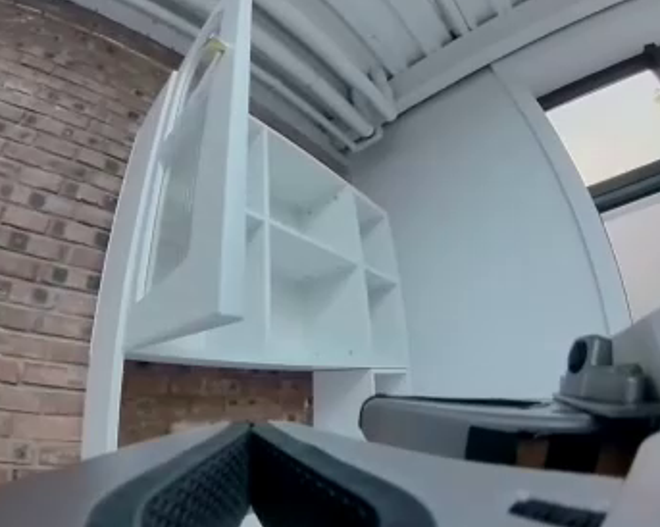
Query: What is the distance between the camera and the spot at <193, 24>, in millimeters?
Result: 941 millimeters.
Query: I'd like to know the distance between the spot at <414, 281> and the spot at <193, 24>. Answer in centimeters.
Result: 159 centimeters.
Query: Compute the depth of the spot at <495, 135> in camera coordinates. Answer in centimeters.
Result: 148 centimeters.
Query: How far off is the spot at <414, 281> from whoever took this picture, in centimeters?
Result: 155 centimeters.
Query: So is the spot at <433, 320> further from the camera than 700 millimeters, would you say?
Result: Yes.
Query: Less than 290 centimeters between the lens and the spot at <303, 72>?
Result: Yes.
